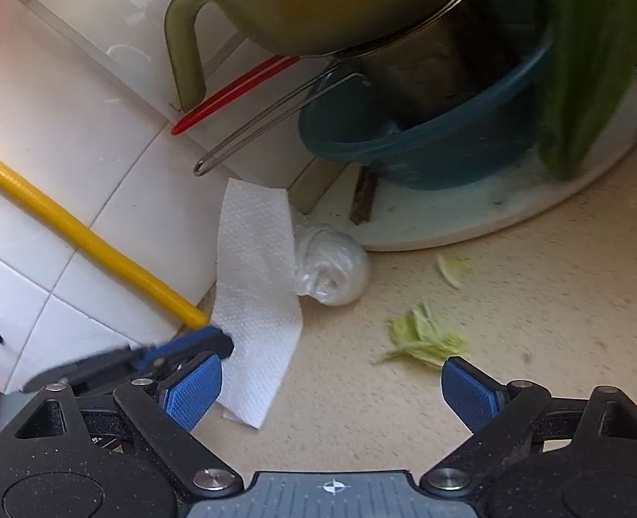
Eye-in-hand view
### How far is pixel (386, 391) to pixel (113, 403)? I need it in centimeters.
19.5

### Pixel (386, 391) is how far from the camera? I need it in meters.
0.244

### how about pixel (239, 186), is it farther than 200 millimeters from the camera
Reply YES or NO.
YES.

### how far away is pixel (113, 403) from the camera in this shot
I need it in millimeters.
80

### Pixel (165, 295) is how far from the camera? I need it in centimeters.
31.1

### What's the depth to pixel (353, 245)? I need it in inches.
11.3

